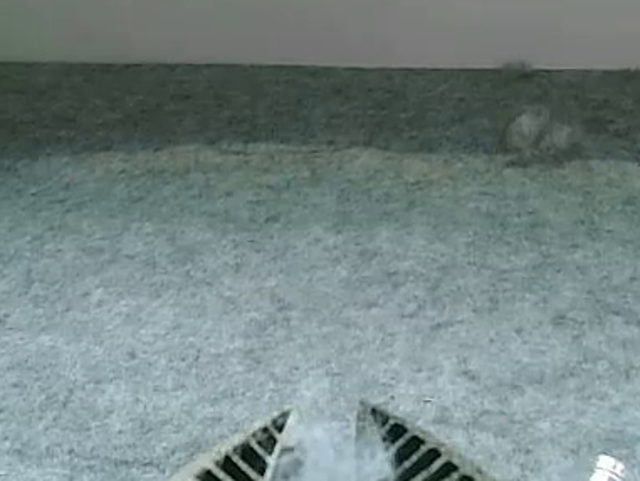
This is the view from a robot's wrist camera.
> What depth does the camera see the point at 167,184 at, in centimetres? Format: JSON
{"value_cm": 38.8}
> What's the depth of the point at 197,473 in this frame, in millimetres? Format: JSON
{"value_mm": 109}
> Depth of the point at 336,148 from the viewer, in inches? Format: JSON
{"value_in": 15.6}
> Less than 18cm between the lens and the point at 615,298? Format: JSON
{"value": false}
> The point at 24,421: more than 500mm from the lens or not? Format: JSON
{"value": false}
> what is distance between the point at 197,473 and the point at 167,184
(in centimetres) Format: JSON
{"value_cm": 29.2}
